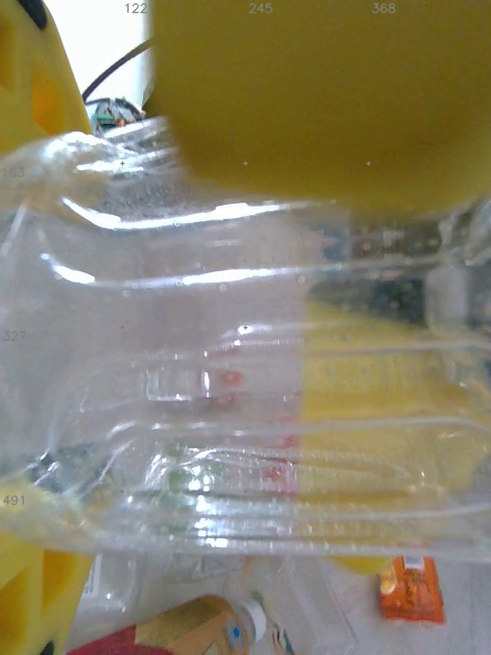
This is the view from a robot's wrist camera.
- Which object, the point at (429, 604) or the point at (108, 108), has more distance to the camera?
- Looks like the point at (108, 108).
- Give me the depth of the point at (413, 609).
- The depth is 15.4 inches.
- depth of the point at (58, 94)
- Around 2.6 inches.
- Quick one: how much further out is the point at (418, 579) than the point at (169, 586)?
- Roughly 4.2 inches farther from the camera.
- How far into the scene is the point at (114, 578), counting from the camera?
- About 10.6 inches.
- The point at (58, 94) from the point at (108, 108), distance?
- Somewhere around 21.9 inches.
